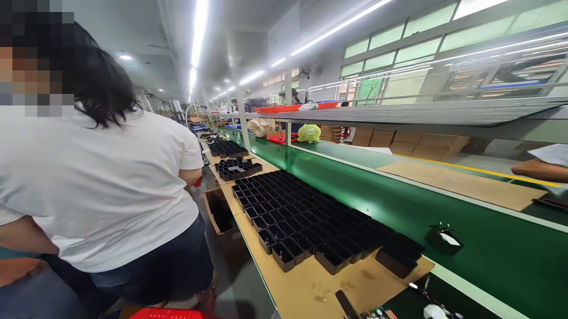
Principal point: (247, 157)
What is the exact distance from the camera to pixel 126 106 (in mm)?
330

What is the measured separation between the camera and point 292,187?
649 mm

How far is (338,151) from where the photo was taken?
63.54 inches

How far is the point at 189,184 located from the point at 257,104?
1139 millimetres

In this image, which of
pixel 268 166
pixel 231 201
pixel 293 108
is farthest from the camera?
pixel 268 166

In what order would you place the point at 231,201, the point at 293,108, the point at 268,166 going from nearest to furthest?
the point at 231,201 → the point at 293,108 → the point at 268,166

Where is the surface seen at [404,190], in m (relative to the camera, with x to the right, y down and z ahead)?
(0.708, 0.195, 0.664)

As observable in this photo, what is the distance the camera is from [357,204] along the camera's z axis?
0.591m

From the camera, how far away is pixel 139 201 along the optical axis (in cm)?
36.4

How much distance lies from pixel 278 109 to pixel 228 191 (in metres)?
0.627

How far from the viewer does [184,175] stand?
0.536m

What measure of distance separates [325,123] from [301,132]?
734 mm

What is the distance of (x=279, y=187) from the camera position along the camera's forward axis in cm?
65.6

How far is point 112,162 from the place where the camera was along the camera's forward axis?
31.1 cm

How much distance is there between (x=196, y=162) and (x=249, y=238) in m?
0.371

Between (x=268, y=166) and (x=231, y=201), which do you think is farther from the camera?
(x=268, y=166)

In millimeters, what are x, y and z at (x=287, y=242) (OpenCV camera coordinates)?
(116, 326, 426)

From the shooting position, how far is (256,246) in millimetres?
433

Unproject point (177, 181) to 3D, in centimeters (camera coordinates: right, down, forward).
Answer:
(-21.3, 9.7, 45.0)

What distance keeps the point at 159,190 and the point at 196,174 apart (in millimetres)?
177

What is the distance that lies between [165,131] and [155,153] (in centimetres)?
8.0
